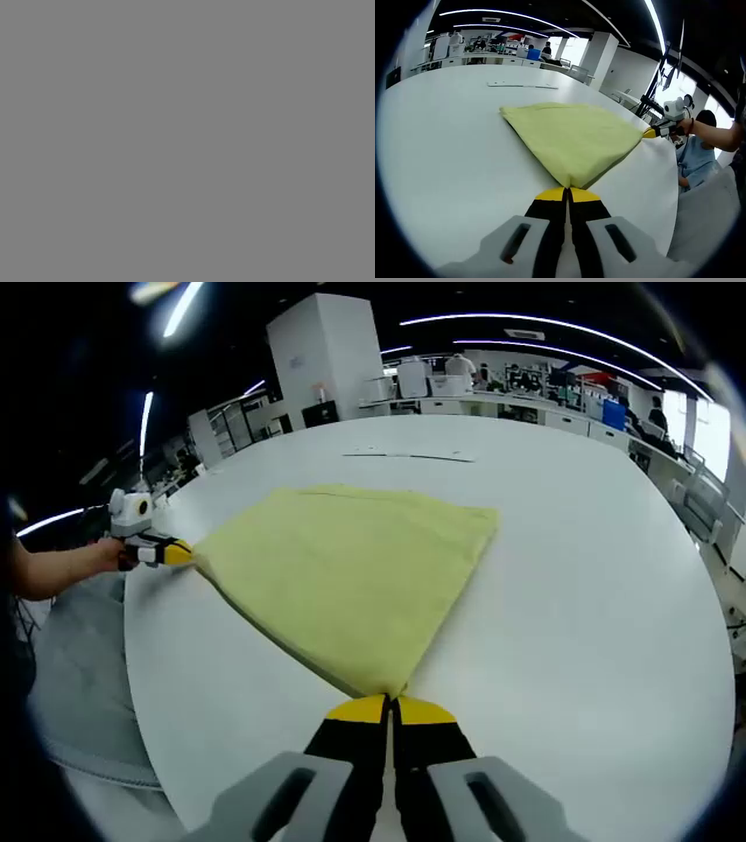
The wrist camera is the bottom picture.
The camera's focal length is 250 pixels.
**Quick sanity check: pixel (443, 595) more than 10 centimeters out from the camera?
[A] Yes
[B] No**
A

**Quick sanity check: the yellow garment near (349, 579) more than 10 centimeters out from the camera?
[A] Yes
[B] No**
A

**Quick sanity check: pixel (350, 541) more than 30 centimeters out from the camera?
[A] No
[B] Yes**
A

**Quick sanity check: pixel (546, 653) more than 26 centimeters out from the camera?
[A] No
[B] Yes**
A

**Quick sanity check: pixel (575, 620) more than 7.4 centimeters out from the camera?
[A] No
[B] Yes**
B

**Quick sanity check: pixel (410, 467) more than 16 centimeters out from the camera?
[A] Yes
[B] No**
A

